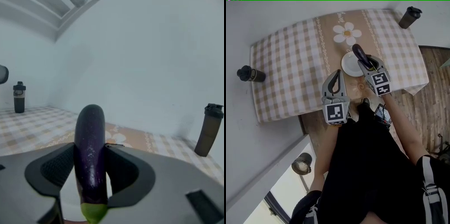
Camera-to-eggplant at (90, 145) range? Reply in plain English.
The camera sees the eggplant at (90, 145) at a depth of 10.0 cm.

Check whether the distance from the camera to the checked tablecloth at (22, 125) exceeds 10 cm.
Yes.

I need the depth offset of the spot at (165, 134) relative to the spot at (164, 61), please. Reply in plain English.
Along the depth axis, the spot at (165, 134) lies beyond the spot at (164, 61) by 7.8 cm.

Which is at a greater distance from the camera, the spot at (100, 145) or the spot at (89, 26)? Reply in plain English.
Between the spot at (100, 145) and the spot at (89, 26), the greater distance from the camera belongs to the spot at (89, 26).

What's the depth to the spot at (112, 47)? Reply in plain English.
From the lens, the spot at (112, 47) is about 47.3 cm away.

